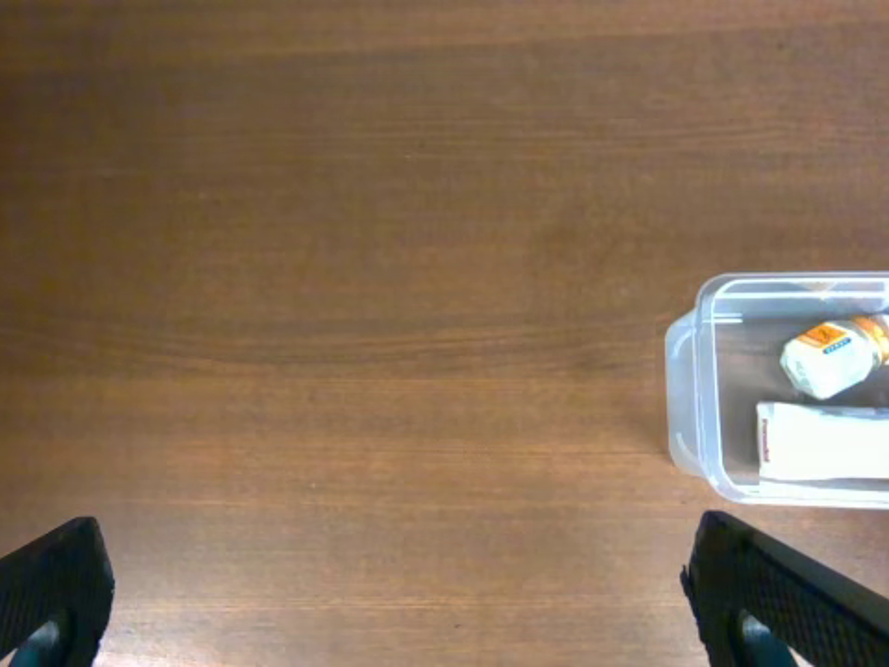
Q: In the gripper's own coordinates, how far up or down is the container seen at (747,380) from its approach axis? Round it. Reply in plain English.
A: Move the gripper 0.15 m down.
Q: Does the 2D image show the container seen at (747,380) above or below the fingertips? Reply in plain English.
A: The container seen at (747,380) appears above the fingertips in the 2D image.
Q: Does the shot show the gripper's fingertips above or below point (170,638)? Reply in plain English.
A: In the shot, the gripper's fingertips are above point (170,638).
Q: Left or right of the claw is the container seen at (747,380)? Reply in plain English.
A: Right, judging by the image.
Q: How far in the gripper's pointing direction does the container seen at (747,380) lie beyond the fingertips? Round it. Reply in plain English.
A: Looks like 0.31 m.
